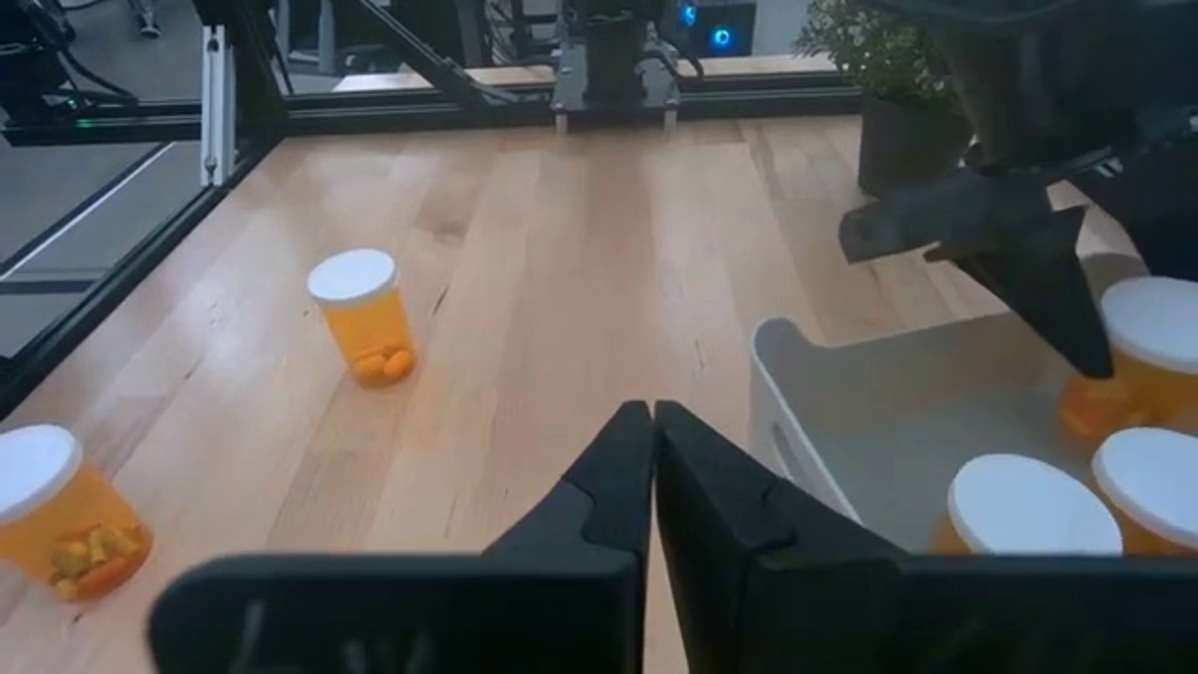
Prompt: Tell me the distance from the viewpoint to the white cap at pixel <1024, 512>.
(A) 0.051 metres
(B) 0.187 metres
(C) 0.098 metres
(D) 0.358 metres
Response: B

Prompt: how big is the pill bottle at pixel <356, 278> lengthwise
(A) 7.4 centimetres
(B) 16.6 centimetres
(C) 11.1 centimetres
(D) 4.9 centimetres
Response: A

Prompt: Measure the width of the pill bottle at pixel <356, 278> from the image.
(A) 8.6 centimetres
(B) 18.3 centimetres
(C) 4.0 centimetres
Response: C

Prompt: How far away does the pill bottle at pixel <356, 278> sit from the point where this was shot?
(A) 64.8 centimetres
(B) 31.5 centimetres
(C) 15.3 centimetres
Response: B

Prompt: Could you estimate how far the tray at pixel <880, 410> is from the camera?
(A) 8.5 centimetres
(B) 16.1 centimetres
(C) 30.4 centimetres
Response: C

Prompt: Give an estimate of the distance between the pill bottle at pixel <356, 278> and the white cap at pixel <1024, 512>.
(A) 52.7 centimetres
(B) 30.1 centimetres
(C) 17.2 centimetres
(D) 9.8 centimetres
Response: B

